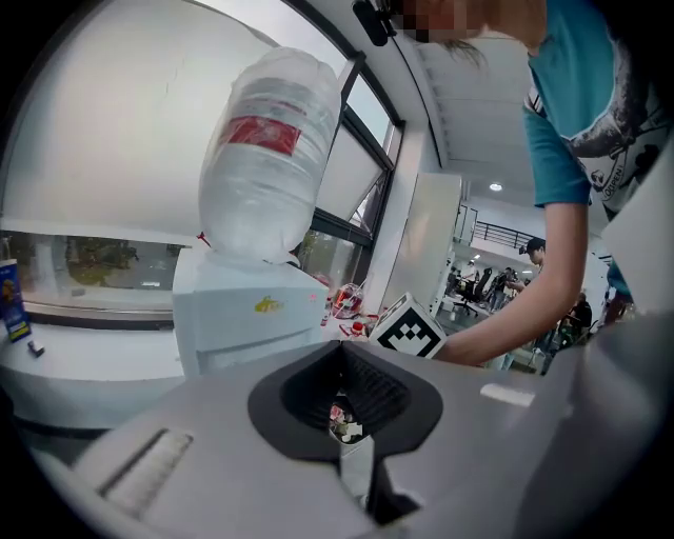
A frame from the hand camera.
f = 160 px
Q1. 0.9 metres: is the surface at (431, 256) farther than that from the camera? Write 1 for yes and 0 for no.
A1. 1

Q2. For this image, determine the depth of the surface at (450, 371).
A2. about 0.06 metres

Q3. The surface at (292, 357) — depth?
A3. about 0.08 metres

Q4. At what distance from the camera does the surface at (393, 293) appear?
A4. about 1.43 metres

Q5. The surface at (463, 216) — depth?
A5. about 1.51 metres

Q6. What distance separates the surface at (364, 184) from the camera?
A6. about 1.37 metres

